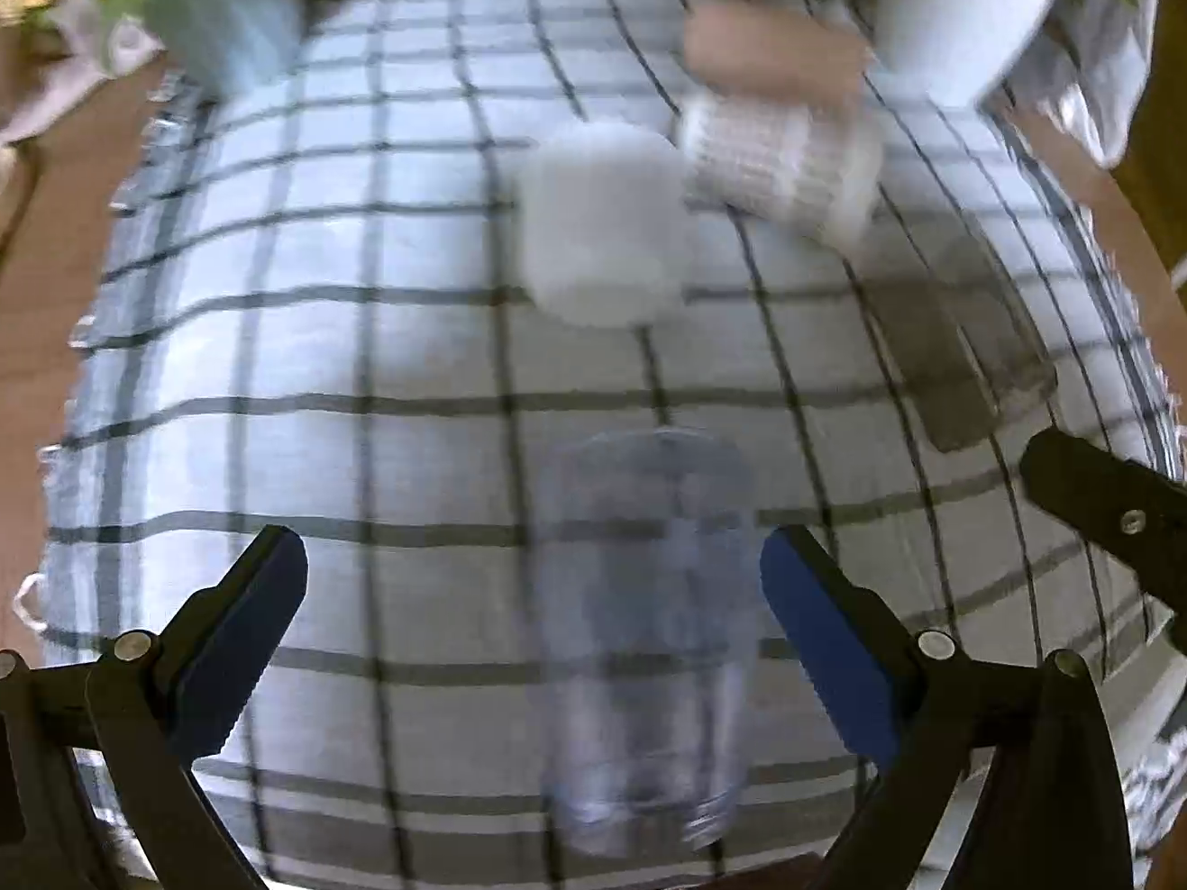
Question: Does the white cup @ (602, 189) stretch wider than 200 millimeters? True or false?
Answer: False

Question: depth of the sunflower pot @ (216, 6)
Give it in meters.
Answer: Around 0.25 meters.

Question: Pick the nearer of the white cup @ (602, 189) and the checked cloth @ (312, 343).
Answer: The white cup is the nearer one.

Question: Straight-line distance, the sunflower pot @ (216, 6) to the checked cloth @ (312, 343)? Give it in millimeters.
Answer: Roughly 242 millimeters.

